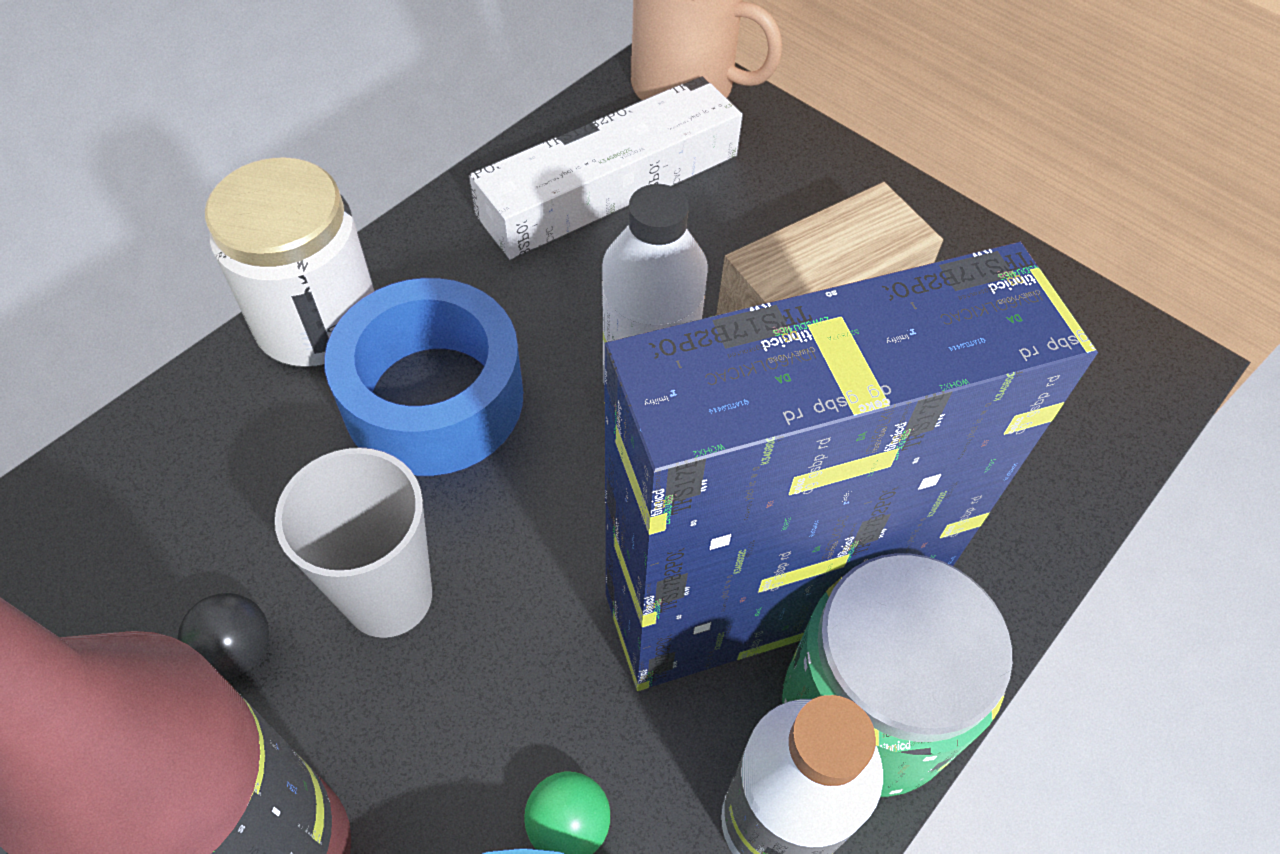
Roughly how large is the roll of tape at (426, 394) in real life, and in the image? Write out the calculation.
Actual size ≈ 11.8 cm
Edges: (410, 280), (438, 474)
Size in the image = √((438 − 410)² + (474 − 280)²) = 196 px
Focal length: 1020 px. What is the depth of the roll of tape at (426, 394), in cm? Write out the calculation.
Depth = focal length × actual size / size in the image = 1020 × 11.8 / 196 = 61.4 cm
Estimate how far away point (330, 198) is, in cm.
56.3
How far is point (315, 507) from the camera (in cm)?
49.4
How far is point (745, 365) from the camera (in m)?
0.36
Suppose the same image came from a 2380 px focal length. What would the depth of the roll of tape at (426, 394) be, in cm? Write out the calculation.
Depth = focal length × actual size / size in the image = 2380 × 11.8 / 196 = 143.3 cm
